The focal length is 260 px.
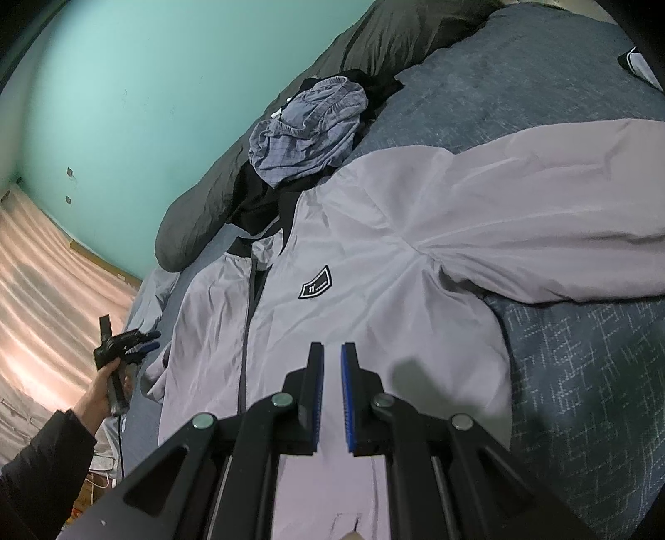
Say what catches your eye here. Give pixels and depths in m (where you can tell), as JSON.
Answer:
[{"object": "light grey jacket", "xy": [373, 265], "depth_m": 0.217}, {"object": "small black chest badge", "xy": [316, 283], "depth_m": 0.276}, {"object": "blue bed", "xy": [581, 373]}]

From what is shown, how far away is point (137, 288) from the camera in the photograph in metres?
1.87

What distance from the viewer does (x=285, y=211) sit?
1.316ft

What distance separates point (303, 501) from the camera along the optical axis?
140mm

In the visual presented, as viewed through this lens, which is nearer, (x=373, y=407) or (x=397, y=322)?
(x=373, y=407)

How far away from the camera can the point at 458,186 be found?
0.18 meters

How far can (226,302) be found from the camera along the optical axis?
346 millimetres

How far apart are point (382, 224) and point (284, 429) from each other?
196mm

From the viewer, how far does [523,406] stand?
0.322 feet

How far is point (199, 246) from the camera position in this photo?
41.60 inches

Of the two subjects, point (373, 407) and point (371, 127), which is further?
point (371, 127)

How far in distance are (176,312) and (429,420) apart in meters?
1.01

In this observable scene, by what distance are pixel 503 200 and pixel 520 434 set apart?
151 millimetres

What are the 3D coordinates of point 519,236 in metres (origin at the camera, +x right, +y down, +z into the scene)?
(0.115, -0.028, 0.120)

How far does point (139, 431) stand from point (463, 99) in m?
1.16

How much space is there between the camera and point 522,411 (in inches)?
3.82

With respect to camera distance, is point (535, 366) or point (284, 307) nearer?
point (535, 366)

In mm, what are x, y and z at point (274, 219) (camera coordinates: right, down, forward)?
(-118, -139, 537)
